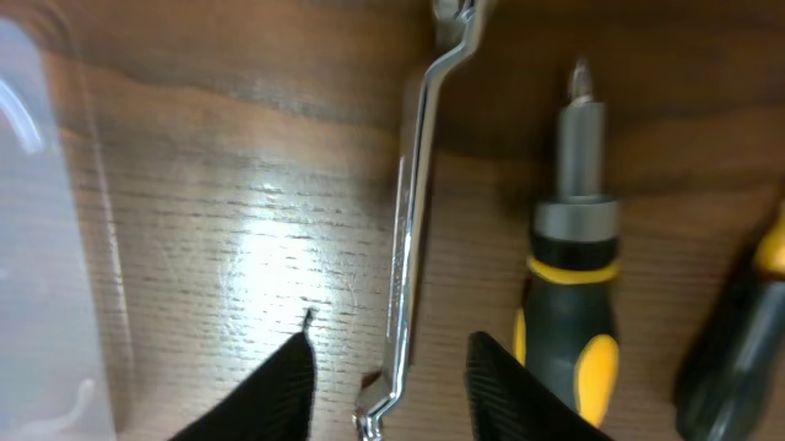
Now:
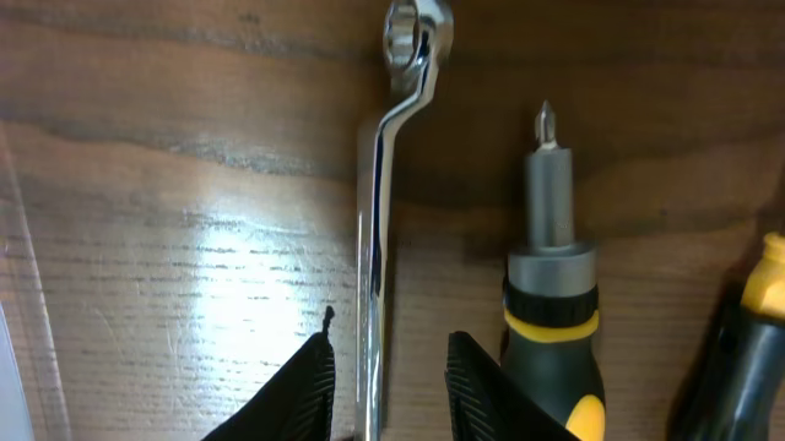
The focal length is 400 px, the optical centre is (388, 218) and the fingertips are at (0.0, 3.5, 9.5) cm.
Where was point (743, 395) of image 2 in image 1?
[753, 348]
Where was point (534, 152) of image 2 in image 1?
[567, 105]
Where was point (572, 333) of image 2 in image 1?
[590, 276]
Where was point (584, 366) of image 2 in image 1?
[600, 308]
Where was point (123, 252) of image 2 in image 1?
[183, 189]
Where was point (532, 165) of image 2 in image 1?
[565, 118]
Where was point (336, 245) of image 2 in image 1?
[376, 190]
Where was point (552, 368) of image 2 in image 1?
[570, 307]
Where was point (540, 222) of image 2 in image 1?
[569, 172]
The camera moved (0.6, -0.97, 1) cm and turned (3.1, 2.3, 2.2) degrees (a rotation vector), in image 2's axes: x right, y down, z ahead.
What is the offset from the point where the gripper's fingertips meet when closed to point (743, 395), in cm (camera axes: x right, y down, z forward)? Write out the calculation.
Match in image 1: (753, 348)
Lens distortion: small
Without the rotation = (753, 348) rotated by (-3.1, -2.3, -2.2) degrees = (736, 354)
Disparity in y = 354 − 395 = -41 px
Pixels from centre = 354 − 218 = 136 px
Depth = (focal length × move down − pixels from centre × move ahead) / disparity = (400 × (-0.97) − 136 × 1) / (-41) = (-388 − 136) / (-41) = -524 / (-41) = 12.8 cm
Right of the camera = (x − centre x) × depth / focal length = (743 − 388) × 12.8 / 400 = 11.4 cm
Down from the camera = (y − centre y) × depth / focal length = (395 − 218) × 12.8 / 400 = 5.7 cm
From the fingertips = (right, down, depth) − fingertips = (11.4, 5.7, 12.8) − (0.0, 3.5, 9.5) = (11.4, 2.2, 3.3) cm
Between the fingers? no
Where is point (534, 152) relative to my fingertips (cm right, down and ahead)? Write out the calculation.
Match in image 1: (567, 105)
Lens distortion: small
Without the rotation = (567, 105) rotated by (-3.1, -2.3, -2.2) degrees = (542, 123)
Disparity in y = 123 − 152 = -29 px
Pixels from centre = 123 − 218 = -95 px
Depth = (focal length × move down − pixels from centre × move ahead) / disparity = (400 × (-0.97) − (-95) × 1) / (-29) = (-388 − (-95)) / (-29) = -293 / (-29) = 10.1 cm
Right of the camera = (x − centre x) × depth / focal length = (534 − 388) × 10.1 / 400 = 3.7 cm
Down from the camera = (y − centre y) × depth / focal length = (152 − 218) × 10.1 / 400 = -1.7 cm
From the fingertips = (right, down, depth) − fingertips = (3.7, -1.7, 10.1) − (0.0, 3.5, 9.5) = (3.7, -5.2, 0.6) cm
Between the fingers? no
